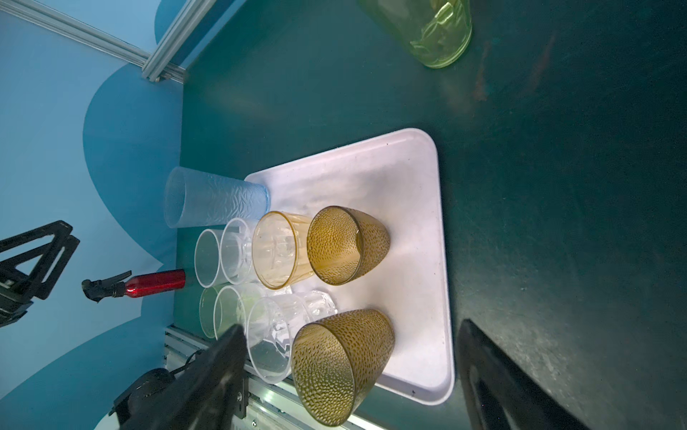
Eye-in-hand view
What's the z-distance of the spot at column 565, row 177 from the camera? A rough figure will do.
0.20 m.
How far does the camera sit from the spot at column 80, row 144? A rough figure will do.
0.60 m.
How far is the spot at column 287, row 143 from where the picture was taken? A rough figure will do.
0.43 m.
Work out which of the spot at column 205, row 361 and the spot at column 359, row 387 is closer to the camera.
The spot at column 205, row 361.
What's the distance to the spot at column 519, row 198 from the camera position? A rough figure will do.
0.22 m.
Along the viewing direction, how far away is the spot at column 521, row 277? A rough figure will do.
0.21 m.
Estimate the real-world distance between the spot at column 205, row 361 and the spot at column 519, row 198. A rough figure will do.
0.25 m.
